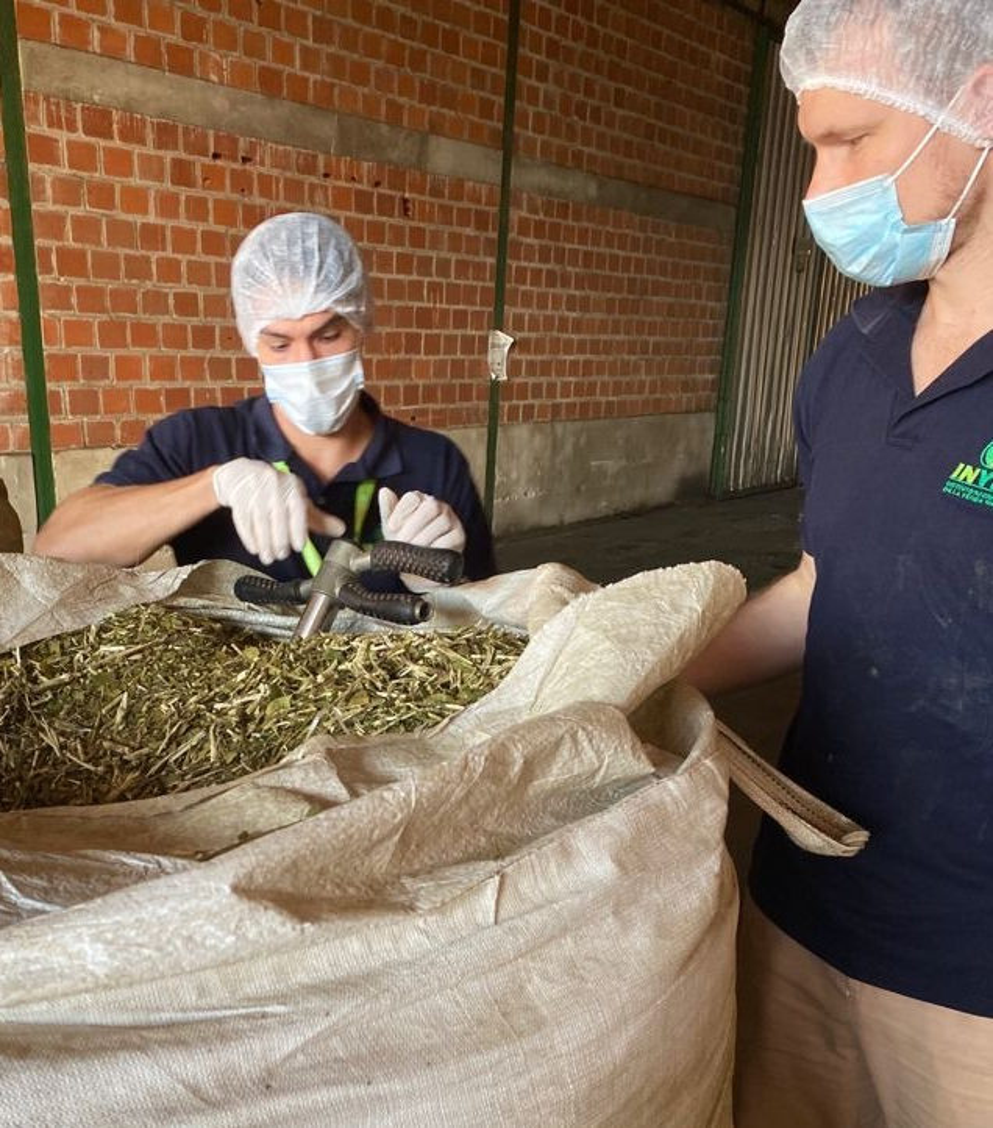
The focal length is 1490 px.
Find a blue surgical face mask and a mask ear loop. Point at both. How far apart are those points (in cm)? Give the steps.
Blue surgical face mask: pixel (882, 228), depth ≈ 138.2 cm
Mask ear loop: pixel (929, 138), depth ≈ 134.8 cm
Offset across the image ≈ 8.2 cm
Depth offset = 138.2 − 134.8 = 3.4 cm
Total distance = √(offset across the image² + depth offset²) = √(8.2² + 3.4²) = 8.9 cm
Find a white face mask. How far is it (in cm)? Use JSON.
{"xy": [317, 391], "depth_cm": 187.7}
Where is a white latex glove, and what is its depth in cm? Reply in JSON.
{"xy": [269, 508], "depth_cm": 159.6}
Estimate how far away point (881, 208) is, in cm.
137.7
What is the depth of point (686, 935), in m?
1.021
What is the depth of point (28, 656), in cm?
132.0
